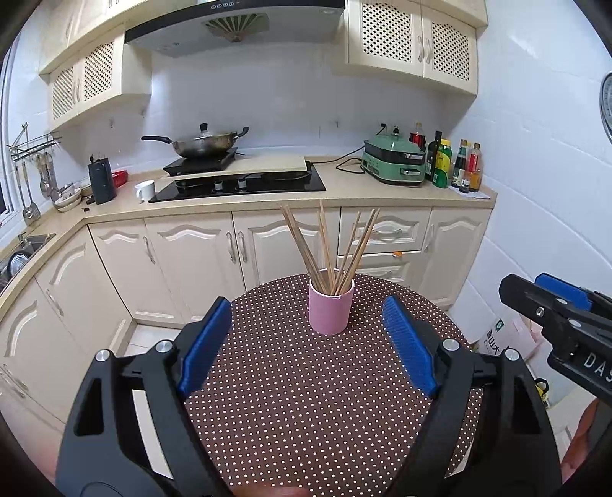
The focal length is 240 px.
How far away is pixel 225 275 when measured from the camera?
98.0 centimetres

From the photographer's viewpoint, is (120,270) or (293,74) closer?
(120,270)

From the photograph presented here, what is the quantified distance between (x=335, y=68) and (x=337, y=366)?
1303mm

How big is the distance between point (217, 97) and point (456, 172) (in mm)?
1334

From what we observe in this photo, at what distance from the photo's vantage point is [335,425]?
0.891ft

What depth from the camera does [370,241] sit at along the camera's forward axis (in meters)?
0.95

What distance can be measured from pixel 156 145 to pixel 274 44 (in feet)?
3.02

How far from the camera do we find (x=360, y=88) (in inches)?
43.95

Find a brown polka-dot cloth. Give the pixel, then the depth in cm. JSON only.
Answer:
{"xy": [314, 401], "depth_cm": 31.0}

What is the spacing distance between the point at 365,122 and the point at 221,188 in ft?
2.91

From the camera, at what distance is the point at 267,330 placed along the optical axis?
1.450 feet

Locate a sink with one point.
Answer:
[23, 252]

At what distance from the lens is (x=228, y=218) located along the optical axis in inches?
33.27

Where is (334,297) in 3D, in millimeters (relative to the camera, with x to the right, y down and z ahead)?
(45, 101, 383)

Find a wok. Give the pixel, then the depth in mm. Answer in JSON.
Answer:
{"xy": [203, 143], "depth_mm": 872}

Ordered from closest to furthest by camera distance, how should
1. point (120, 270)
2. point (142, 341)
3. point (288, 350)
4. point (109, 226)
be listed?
point (288, 350) < point (109, 226) < point (120, 270) < point (142, 341)

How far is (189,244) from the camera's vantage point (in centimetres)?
88.8

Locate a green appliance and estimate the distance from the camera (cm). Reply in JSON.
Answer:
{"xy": [396, 163], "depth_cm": 92.5}

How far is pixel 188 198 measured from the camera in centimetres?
85.2

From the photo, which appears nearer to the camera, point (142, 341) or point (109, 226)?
point (109, 226)

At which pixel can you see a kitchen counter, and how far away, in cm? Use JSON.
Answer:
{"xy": [344, 191], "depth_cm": 89.8}

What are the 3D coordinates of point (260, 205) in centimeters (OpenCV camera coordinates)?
(-16.7, -11.3, 82.0)

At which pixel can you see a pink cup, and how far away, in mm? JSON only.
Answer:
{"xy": [331, 311], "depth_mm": 398}
